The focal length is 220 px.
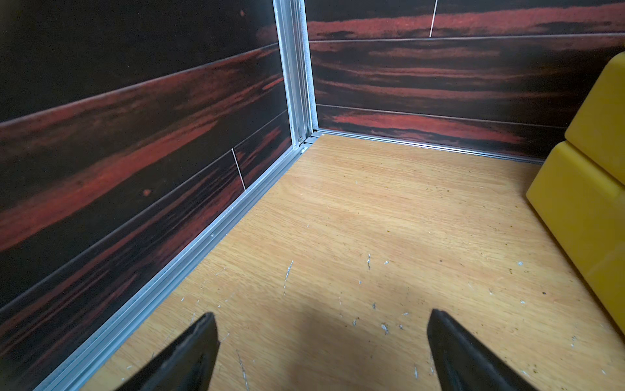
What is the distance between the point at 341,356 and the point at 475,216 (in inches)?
8.73

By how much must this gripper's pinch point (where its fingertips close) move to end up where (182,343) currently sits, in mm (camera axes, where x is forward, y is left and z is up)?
(-22, 46, 5)

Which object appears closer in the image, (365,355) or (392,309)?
(365,355)

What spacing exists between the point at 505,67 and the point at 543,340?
0.317m

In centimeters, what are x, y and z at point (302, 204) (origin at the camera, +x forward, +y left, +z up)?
(31.0, 2.5, -0.8)

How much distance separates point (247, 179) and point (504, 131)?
0.430 m

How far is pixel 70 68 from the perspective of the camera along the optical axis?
0.176 meters

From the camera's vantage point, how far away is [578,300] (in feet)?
0.625

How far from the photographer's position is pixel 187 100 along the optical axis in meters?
0.263

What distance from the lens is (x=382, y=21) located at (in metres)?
0.336

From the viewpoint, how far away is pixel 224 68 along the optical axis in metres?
0.297

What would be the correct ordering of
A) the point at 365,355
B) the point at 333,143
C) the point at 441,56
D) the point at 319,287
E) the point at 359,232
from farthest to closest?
the point at 333,143 → the point at 441,56 → the point at 359,232 → the point at 319,287 → the point at 365,355

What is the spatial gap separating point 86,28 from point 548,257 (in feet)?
1.520

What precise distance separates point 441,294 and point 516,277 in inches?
3.02

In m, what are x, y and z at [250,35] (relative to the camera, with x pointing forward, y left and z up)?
(0.323, 0.103, 0.225)

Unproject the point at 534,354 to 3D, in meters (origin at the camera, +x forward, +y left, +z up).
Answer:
(0.165, -0.162, -0.111)

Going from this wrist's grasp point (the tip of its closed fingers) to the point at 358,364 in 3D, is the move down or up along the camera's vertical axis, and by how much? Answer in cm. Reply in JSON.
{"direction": "down", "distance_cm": 6.9}

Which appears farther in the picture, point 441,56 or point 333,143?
point 333,143

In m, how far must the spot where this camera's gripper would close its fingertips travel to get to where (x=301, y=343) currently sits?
0.108

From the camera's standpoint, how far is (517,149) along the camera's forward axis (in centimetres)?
35.6

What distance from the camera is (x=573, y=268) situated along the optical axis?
0.694 feet

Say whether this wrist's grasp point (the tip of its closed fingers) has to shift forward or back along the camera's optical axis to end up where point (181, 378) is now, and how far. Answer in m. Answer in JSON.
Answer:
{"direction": "back", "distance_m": 0.023}

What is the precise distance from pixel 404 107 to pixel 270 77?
24.2cm

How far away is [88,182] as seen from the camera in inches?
7.89

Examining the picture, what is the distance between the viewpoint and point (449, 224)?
0.865 feet

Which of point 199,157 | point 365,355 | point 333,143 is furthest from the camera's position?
point 333,143
